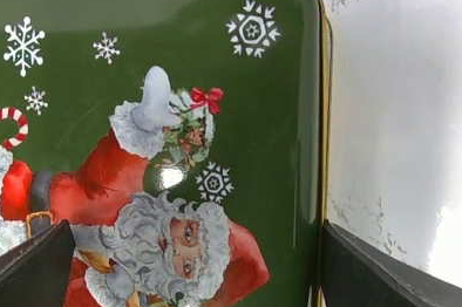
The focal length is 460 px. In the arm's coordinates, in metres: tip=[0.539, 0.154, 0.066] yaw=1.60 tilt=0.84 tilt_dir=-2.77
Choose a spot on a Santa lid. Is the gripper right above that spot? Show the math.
Santa lid: at (245, 273)
Spot straight below the gripper: (192, 236)
Error right in the image: about 0.020 m
Error up in the image: about -0.008 m
Image right, in the arm's axes = (cos(yaw), sin(yaw)) = (cos(1.60), sin(1.60)) = (-0.029, 1.000)
Image up, in the arm's axes = (-sin(yaw), cos(yaw)) = (-1.000, -0.029)
Move = error right * image right + error up * image up = 0.020 * (-0.029, 1.000) + (-0.008) * (-1.000, -0.029) = (0.007, 0.020) m
Goal = tip + move = (0.539, 0.154) + (0.007, 0.020) = (0.546, 0.174) m
Length of the move = sqrt(0.007^2 + 0.020^2) = 0.021 m
Lined up (within 0.02 m)? 0.021 >= 0.02, so no
